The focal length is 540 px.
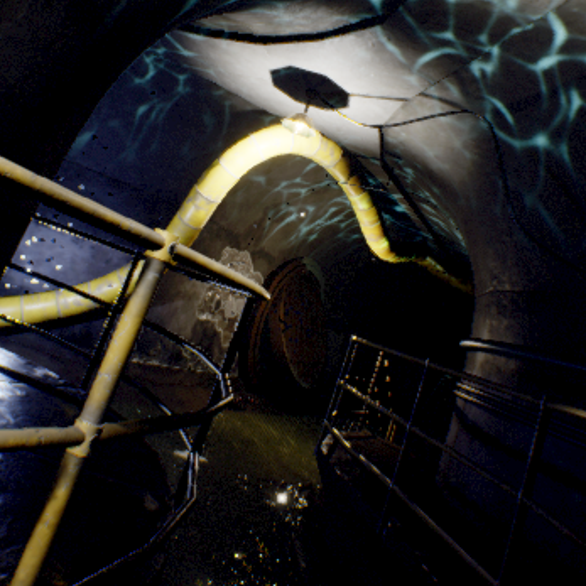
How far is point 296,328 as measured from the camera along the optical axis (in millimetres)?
12064

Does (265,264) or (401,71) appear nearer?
(401,71)

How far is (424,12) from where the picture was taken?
3.98 metres

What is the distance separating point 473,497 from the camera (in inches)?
224

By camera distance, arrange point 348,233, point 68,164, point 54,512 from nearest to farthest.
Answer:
point 54,512 < point 68,164 < point 348,233

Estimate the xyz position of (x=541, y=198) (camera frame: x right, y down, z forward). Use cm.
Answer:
(235, -94, 516)

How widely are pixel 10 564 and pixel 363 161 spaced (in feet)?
22.8

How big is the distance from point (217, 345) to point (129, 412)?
2.83 m

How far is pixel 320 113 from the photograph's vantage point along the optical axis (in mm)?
6738

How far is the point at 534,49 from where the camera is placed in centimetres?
410

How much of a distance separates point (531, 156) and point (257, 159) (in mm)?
3383

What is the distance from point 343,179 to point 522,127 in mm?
3544

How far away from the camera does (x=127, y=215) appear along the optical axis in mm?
8314

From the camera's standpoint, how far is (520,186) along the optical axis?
534 cm

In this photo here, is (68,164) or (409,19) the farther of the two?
(68,164)

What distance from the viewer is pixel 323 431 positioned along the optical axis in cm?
633

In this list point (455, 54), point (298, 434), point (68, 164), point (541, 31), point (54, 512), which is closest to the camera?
point (54, 512)

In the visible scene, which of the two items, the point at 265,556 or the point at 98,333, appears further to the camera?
the point at 98,333

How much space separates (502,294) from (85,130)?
619 cm

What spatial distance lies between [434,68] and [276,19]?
5.11ft

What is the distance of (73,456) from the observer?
4.50 feet

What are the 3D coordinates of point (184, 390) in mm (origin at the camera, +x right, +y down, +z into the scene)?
(-1865, 1569, 9584)

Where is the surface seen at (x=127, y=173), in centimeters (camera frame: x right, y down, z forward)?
(-259, -190, 812)
